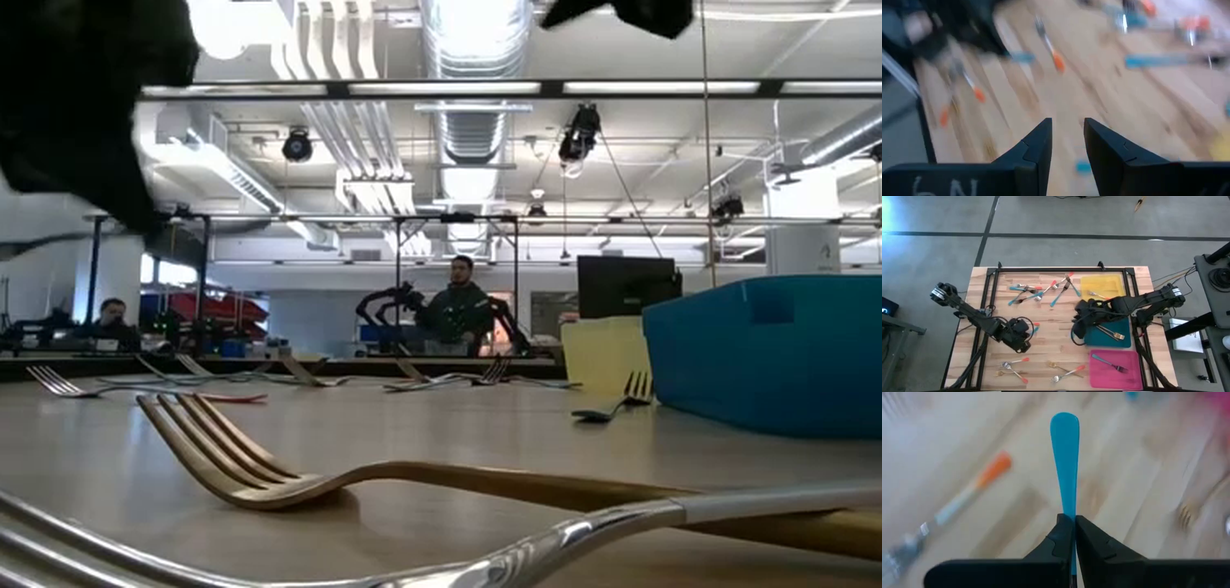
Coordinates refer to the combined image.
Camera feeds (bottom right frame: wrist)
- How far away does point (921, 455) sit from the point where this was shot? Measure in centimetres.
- 18.5cm.
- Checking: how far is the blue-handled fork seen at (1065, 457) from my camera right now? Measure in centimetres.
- 10.1cm.
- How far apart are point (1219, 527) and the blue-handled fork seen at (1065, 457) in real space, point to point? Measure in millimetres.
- 264mm.
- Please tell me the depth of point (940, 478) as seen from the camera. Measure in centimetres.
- 18.4cm.
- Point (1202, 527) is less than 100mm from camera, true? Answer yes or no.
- No.
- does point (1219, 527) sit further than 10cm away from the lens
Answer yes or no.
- Yes.
